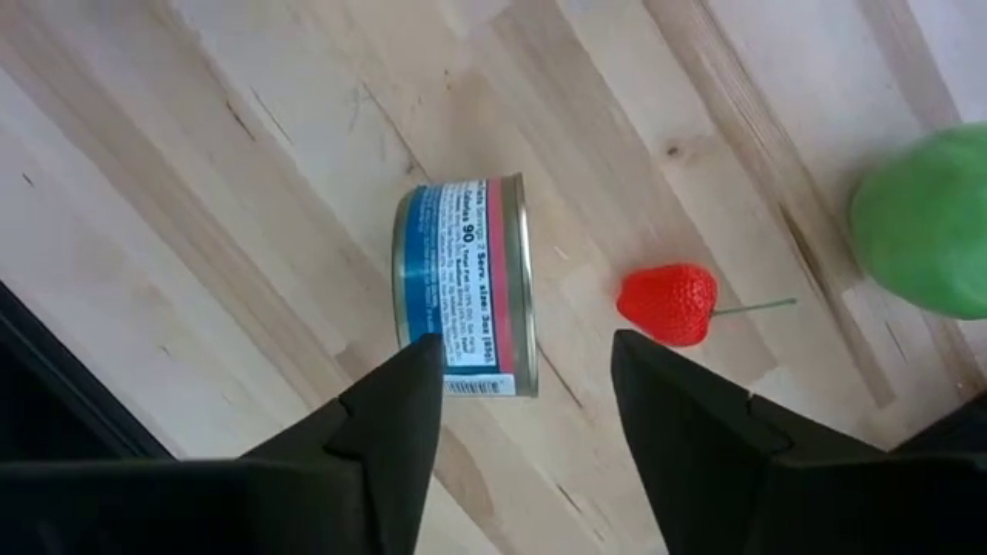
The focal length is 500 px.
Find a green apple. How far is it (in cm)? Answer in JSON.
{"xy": [919, 199], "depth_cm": 19.3}
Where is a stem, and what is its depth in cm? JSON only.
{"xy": [787, 301], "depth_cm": 24.6}
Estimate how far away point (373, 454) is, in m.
0.061
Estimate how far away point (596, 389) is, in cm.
25.2
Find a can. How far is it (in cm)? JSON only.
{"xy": [460, 272], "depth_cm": 15.7}
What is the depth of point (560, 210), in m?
0.233
